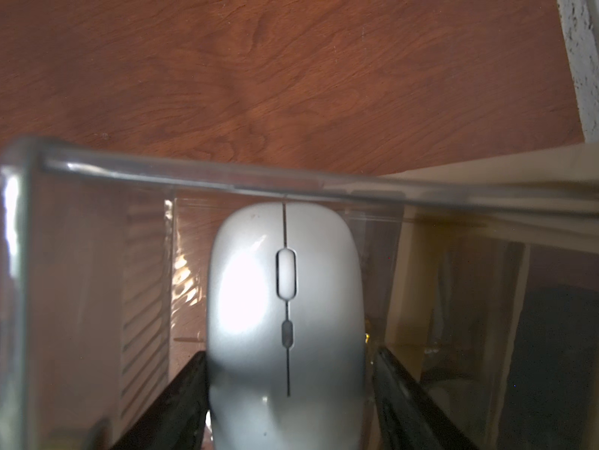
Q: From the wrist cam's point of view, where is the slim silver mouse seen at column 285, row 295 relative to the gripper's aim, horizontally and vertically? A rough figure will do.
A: 0cm to the left, 3cm up.
